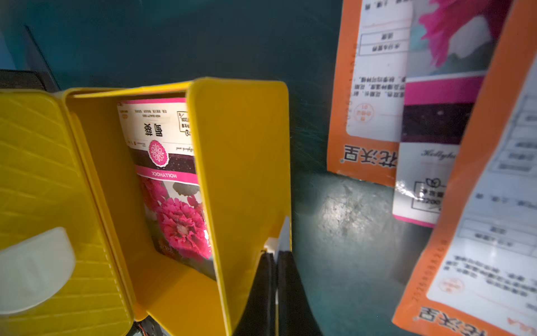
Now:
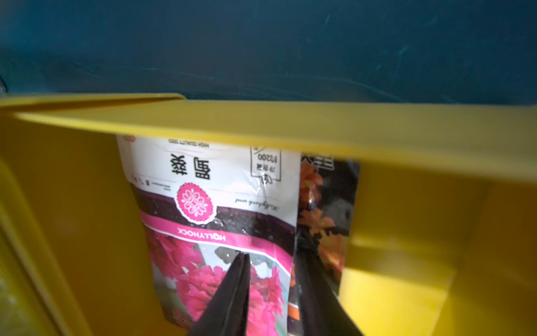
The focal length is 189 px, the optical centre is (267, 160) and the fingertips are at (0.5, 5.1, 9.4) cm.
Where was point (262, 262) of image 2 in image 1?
[197, 191]
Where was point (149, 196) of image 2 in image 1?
[136, 151]
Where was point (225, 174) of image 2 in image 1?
[169, 131]
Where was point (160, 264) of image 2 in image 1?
[147, 202]
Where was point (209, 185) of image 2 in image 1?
[162, 140]
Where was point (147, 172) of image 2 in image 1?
[134, 137]
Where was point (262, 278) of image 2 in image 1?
[199, 203]
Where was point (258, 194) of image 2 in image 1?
[186, 142]
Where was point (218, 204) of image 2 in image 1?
[168, 152]
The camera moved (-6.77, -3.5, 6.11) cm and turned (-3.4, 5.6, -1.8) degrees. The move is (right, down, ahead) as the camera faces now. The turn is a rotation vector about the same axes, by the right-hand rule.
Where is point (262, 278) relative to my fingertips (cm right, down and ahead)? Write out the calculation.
Same point in image 1: (199, 203)
Lens distortion: small
Without the rotation = (199, 203) rotated by (3.4, -5.6, 1.8) degrees = (177, 190)
Shift in y = 190 − 278 = -88 px
Pixels from centre = 190 − 160 = 30 px
Depth = (focal length × move down − pixels from centre × move ahead) / shift = (189 × (-3.5) − 30 × 6.11) / (-88) = (-661.5 − 183.3) / (-88) = -844.8 / (-88) = 9.6 cm
Right of the camera ≈ -0.3 cm
Down from the camera ≈ 5.6 cm
Offset = (right, down, depth) − fingertips = (-0.3, 5.6, 9.6) − (0.5, 5.1, 9.4) = (-0.8, 0.5, 0.2) cm
If I closed now, would that point be between the fingertips? yes
